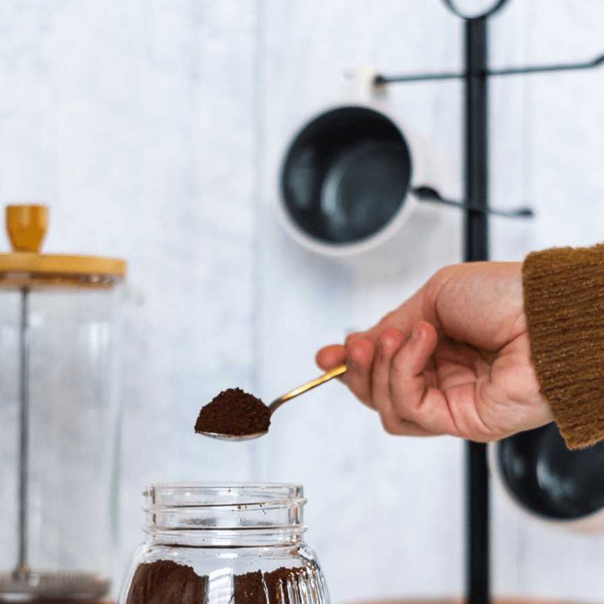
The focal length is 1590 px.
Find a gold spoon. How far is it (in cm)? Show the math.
Location: (278, 402)
Edge pixels: (205, 436), (345, 366)
Size in pixels = √((345 - 205)² + (436 - 366)²) = 157 px
Actual size ≈ 7.4 cm
Distance from the camera = focal length × actual size / size in pixels = 1590 × 7.4 / 157 = 74.9 cm
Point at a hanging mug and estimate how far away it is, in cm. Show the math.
Location: (351, 178)
Edge pixels: (285, 228), (411, 137)
Size in pixels = √((411 - 285)² + (228 - 137)²) = 155 px
Actual size ≈ 9.4 cm
Distance from the camera = focal length × actual size / size in pixels = 1590 × 9.4 / 155 = 96.4 cm
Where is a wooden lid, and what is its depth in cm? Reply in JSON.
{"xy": [23, 259], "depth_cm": 82.8}
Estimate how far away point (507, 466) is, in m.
0.903
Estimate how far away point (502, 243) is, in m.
0.987
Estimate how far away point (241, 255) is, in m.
1.007
